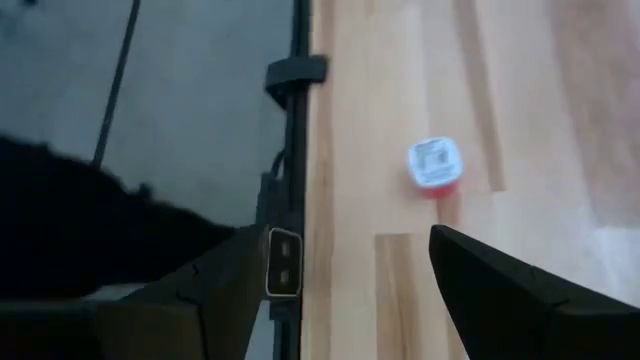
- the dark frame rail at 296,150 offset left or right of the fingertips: left by 3.2cm
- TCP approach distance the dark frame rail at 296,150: 18.2cm
